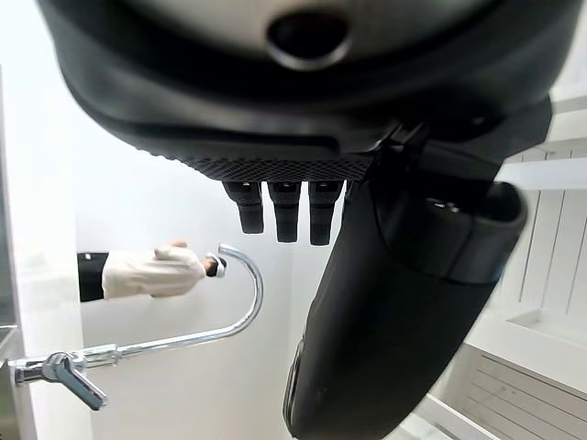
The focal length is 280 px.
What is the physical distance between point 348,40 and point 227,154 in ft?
0.125

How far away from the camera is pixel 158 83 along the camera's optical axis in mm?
53

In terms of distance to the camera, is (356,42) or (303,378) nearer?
(356,42)

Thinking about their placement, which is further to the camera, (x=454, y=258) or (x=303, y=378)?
(x=303, y=378)

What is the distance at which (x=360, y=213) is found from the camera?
0.071 metres

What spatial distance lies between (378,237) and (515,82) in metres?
0.039

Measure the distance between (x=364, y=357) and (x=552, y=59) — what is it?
74 mm

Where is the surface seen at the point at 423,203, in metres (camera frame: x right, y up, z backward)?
(0.026, 0.006, -0.061)

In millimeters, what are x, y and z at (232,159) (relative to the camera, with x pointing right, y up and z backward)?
(-19, 19, -73)

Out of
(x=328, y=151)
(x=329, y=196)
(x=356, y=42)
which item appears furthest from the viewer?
(x=329, y=196)

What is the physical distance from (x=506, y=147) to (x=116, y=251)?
119.7cm

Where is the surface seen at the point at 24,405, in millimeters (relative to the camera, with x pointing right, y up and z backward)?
(-393, -242, -376)

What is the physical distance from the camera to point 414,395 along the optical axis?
80 mm

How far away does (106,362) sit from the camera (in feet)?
1.381

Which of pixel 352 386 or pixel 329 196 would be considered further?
pixel 329 196

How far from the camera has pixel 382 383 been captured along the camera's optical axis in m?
0.077

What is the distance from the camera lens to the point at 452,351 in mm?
74

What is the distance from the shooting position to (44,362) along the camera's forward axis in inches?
15.22

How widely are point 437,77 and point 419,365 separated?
67 mm

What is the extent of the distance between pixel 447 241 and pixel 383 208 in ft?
0.050

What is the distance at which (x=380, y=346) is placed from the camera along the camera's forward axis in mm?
72

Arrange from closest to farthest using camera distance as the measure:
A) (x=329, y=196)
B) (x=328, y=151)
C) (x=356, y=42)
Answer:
(x=356, y=42), (x=328, y=151), (x=329, y=196)

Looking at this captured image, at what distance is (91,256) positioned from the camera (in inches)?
37.69
